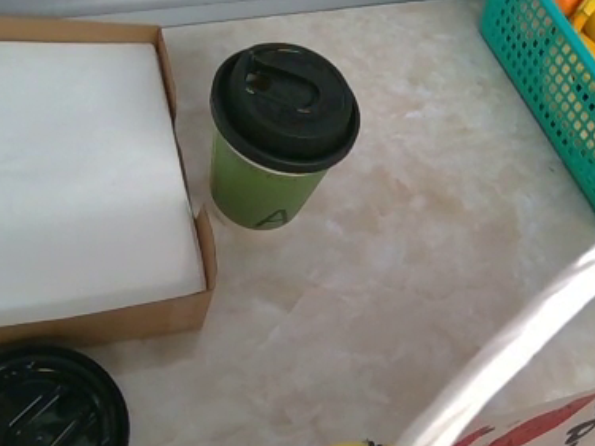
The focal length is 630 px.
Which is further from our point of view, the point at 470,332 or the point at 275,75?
the point at 470,332

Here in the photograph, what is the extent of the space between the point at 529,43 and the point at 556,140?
0.306ft

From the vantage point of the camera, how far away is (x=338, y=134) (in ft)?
1.189

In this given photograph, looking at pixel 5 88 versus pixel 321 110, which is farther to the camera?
pixel 5 88

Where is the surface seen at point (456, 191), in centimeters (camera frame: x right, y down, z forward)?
(13.5, -2.7, 52.1)

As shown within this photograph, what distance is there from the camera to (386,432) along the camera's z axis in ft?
1.311

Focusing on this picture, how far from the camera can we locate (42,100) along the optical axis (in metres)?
0.416

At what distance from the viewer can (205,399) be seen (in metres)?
0.384

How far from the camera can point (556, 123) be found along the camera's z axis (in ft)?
1.847

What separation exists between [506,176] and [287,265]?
0.228 m

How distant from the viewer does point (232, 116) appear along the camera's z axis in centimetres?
35.3

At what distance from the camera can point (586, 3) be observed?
1.869 feet

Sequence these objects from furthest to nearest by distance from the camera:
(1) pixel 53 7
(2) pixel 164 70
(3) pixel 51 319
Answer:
(1) pixel 53 7, (2) pixel 164 70, (3) pixel 51 319

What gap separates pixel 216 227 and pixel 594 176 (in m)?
0.337

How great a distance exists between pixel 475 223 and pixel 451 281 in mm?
65

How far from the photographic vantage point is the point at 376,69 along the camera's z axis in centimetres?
57.1

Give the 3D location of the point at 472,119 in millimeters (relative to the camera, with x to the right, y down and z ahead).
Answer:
(162, -96, 570)

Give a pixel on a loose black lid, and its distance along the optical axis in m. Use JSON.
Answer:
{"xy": [27, 435], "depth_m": 0.332}
